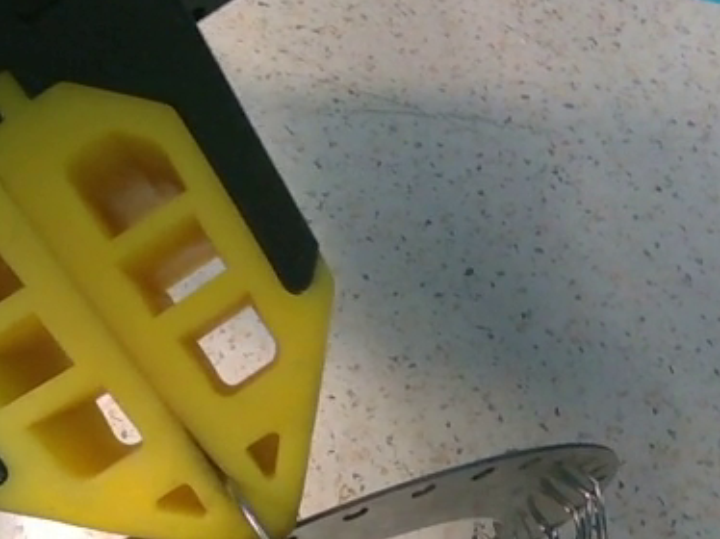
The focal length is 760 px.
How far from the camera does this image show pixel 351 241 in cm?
31.0

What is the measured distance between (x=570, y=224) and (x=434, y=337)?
0.075 meters

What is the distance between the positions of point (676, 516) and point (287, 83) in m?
0.240

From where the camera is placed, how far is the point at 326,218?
0.317m

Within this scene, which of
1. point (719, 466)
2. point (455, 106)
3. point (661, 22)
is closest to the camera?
point (719, 466)

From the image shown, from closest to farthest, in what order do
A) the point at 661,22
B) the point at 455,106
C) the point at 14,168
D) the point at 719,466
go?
the point at 14,168 < the point at 719,466 < the point at 455,106 < the point at 661,22

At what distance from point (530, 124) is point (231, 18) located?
0.157m

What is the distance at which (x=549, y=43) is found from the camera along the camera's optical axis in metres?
0.369

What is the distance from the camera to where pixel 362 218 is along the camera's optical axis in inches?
12.47

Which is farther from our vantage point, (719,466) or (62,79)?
(719,466)

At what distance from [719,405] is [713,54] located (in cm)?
17.0

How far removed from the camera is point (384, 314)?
0.292 metres

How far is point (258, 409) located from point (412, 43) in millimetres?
307

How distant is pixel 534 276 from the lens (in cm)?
30.1

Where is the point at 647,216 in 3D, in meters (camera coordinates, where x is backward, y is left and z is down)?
(-0.316, -0.112, -0.020)

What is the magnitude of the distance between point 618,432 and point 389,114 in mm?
166

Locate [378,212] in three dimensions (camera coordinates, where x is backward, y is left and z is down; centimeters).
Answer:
(-31.8, -0.7, -2.3)

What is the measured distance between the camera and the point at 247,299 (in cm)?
9.0

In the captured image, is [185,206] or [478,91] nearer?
[185,206]

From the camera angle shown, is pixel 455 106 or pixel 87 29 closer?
pixel 87 29

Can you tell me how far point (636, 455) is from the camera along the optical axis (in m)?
0.262

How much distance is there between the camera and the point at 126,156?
84 mm

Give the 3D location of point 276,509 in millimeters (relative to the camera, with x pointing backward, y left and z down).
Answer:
(-96, 11, 31)
